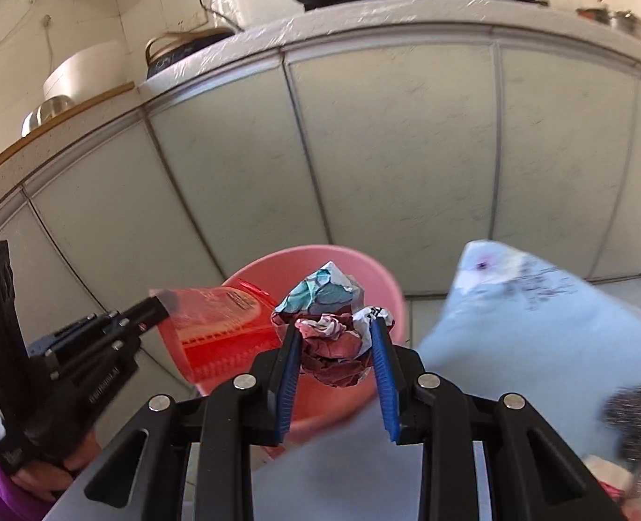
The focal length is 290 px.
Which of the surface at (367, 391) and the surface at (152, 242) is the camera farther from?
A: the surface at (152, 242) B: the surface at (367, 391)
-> A
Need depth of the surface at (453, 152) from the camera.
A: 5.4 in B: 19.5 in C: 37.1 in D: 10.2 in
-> B
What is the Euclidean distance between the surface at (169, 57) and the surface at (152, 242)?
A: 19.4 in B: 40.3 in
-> A
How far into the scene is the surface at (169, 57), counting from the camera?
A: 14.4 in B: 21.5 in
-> B
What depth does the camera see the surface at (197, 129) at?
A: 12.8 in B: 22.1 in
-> B
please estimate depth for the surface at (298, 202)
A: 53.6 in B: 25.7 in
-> B
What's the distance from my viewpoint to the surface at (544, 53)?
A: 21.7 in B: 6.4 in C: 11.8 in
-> C
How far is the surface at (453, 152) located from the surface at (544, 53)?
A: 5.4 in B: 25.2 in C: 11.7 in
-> C
